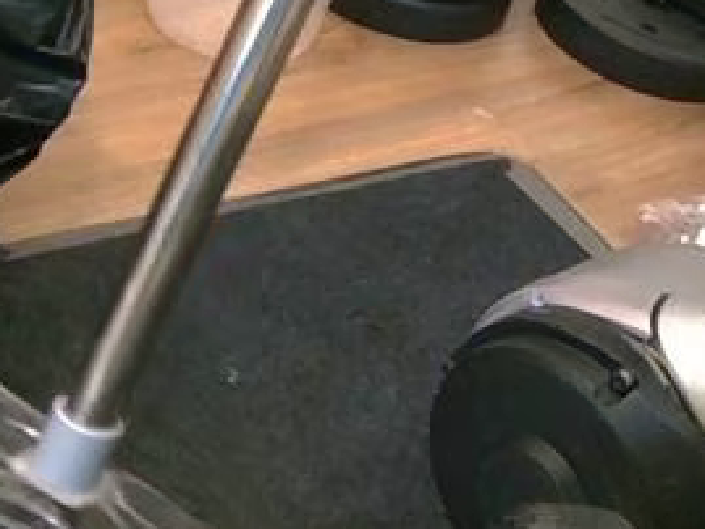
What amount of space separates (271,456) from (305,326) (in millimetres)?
101

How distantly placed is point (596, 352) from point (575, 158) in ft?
1.865

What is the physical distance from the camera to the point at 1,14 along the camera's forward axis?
1.418ft

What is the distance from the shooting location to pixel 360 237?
682 mm

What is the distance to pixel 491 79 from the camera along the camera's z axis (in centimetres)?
85.2

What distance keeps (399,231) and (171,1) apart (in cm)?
26.0

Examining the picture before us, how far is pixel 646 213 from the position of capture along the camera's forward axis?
77.3 cm

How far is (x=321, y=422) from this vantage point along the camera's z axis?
537mm

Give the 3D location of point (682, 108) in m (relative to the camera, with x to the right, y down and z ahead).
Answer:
(0.271, -0.127, 0.867)

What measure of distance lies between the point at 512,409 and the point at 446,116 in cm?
55.8

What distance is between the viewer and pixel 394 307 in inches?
24.73

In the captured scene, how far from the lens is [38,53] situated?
1.468 ft

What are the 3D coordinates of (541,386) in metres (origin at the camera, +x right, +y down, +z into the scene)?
(0.048, 0.030, 0.262)

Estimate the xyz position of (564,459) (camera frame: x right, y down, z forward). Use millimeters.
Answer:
(54, 49, 261)

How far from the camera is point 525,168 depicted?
779mm

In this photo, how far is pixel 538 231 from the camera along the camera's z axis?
731 millimetres
